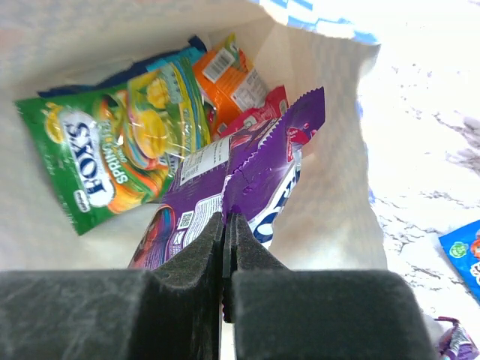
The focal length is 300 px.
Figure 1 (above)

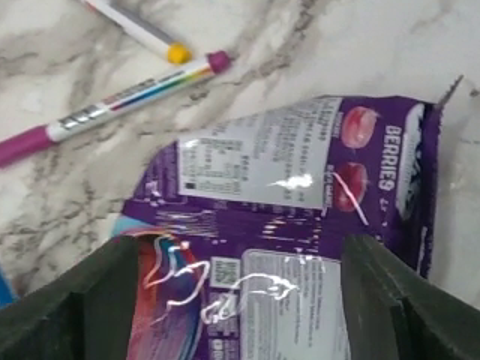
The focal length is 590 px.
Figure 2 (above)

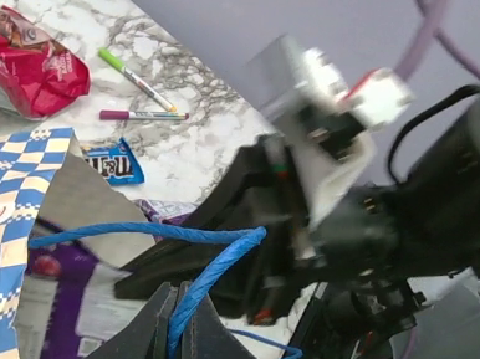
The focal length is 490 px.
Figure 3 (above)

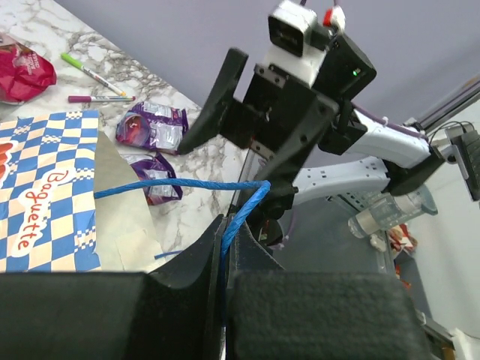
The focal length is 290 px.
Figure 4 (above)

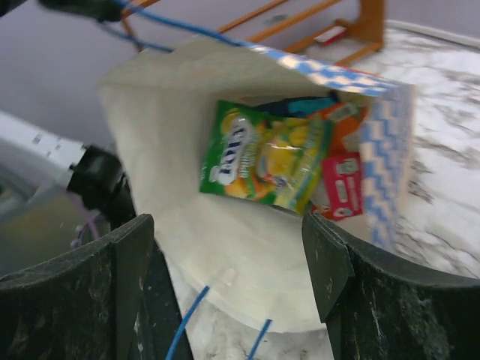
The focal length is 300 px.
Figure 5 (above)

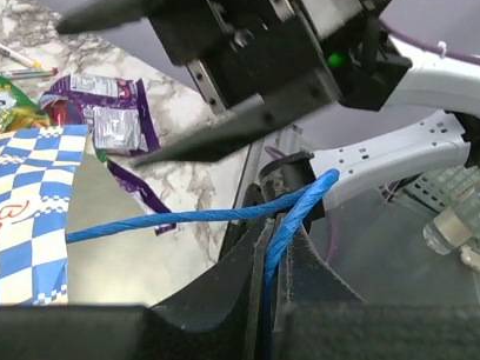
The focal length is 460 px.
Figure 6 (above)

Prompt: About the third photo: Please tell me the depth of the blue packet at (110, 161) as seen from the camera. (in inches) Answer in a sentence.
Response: In camera coordinates, the blue packet at (110, 161) has a depth of 23.4 inches.

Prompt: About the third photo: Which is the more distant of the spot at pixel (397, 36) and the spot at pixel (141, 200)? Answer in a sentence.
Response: Between the spot at pixel (397, 36) and the spot at pixel (141, 200), the more distant from the lens is the spot at pixel (397, 36).

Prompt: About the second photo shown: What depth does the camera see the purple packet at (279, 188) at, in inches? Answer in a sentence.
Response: Measured from the camera, the purple packet at (279, 188) is 8.5 inches away.

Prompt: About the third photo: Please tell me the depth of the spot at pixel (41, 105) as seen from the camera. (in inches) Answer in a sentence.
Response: The distance from the camera to the spot at pixel (41, 105) is 23.6 inches.

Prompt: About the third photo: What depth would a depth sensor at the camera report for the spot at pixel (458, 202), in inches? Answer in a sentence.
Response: The image puts the spot at pixel (458, 202) at a depth of 9.0 inches.

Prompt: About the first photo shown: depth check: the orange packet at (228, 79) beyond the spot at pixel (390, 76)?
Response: no

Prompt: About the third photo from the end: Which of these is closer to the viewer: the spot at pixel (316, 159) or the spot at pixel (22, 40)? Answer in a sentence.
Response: The spot at pixel (316, 159) and the spot at pixel (22, 40) differ in depth, and the closer of them is the spot at pixel (22, 40).

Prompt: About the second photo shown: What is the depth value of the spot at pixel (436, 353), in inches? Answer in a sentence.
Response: Along the camera's viewing axis, the spot at pixel (436, 353) is 3.0 inches out.

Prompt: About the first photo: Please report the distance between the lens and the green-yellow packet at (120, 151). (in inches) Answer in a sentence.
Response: The distance from the camera to the green-yellow packet at (120, 151) comes out to 11.4 inches.

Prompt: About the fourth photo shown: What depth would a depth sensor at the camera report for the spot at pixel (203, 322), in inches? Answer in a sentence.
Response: In camera coordinates, the spot at pixel (203, 322) has a depth of 2.2 inches.

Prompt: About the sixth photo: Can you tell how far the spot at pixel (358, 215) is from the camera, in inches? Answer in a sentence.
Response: The spot at pixel (358, 215) lies at roughly 31.4 inches from the camera.

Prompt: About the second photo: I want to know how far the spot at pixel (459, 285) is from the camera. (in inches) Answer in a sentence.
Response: From the lens, the spot at pixel (459, 285) is about 9.0 inches away.

